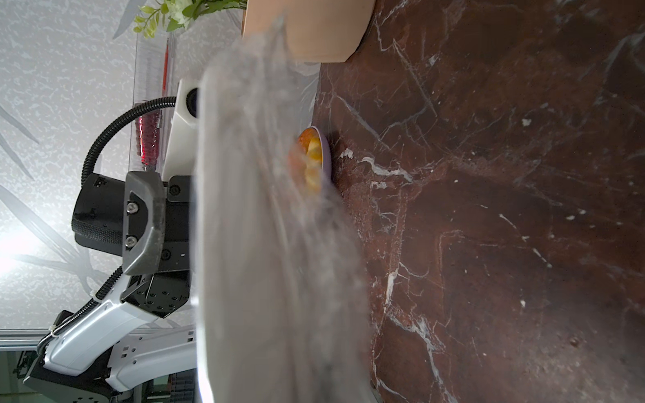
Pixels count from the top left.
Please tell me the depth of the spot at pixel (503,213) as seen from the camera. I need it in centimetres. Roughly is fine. approx. 22 centimetres
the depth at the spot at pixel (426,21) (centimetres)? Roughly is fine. approx. 31 centimetres
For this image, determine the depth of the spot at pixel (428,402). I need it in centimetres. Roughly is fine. approx. 27 centimetres
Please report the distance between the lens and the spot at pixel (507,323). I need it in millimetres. approx. 212 millimetres
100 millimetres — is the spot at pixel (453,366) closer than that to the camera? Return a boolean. false
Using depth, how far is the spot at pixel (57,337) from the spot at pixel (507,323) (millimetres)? approx. 481 millimetres
